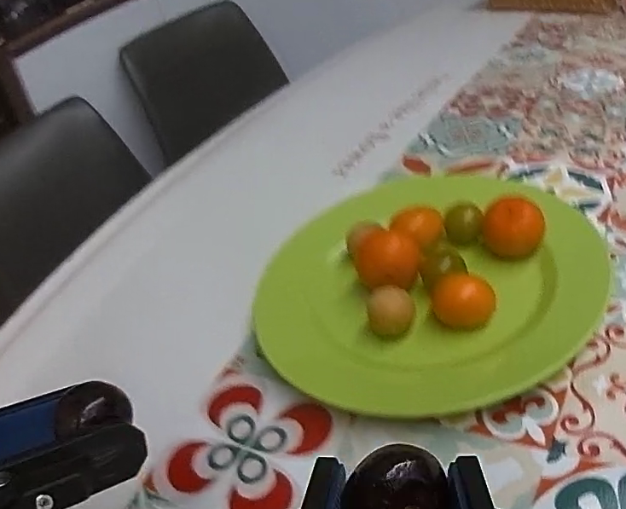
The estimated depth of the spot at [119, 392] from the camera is 14.3 centimetres.
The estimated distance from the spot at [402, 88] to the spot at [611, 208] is 37.3 centimetres.
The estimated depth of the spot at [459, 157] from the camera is 45.8 centimetres.
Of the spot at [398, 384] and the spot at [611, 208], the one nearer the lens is the spot at [398, 384].
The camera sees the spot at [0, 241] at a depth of 79.7 centimetres.
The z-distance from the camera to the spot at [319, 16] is 155.9 centimetres.
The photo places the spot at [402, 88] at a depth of 65.2 centimetres.
